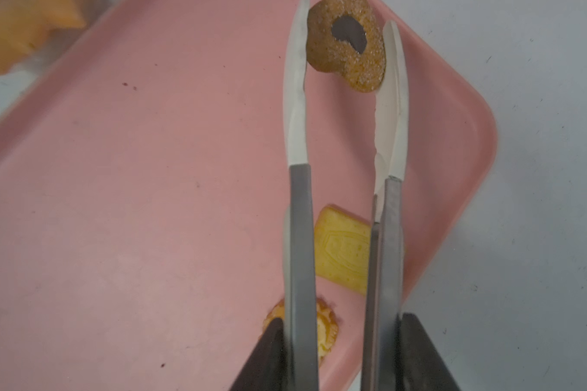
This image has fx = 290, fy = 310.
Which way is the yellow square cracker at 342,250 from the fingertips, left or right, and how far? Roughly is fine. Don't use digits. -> right by seven millimetres
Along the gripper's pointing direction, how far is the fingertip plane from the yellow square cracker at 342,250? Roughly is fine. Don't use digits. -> sixty-two millimetres
